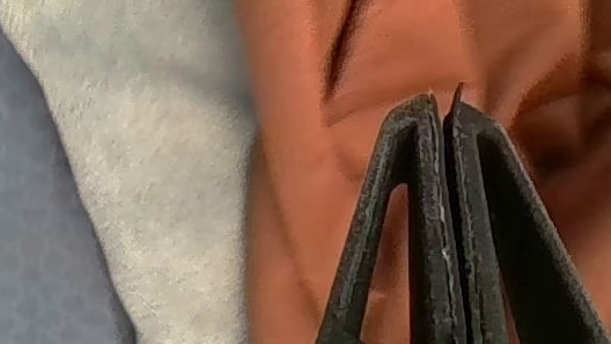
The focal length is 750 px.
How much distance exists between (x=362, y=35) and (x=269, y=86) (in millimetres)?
32

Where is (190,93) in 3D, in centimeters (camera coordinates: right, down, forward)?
(-3.4, -2.3, 22.7)

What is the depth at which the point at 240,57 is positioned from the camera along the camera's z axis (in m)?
0.23

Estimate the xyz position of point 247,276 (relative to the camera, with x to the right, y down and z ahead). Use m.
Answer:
(-0.019, 0.034, 0.250)

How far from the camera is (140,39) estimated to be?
21.7cm

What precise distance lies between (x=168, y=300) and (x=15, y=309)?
4.2 centimetres

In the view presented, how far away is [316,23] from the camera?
202 mm

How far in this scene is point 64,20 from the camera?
206 millimetres

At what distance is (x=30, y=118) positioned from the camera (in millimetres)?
213

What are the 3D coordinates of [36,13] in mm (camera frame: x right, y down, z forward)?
(-70, -41, 202)

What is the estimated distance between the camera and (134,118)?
8.62 inches

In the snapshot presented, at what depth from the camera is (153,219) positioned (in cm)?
22.7

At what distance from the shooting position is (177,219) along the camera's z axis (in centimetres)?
23.2

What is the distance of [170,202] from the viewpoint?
229 mm

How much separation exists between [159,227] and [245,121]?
0.04m
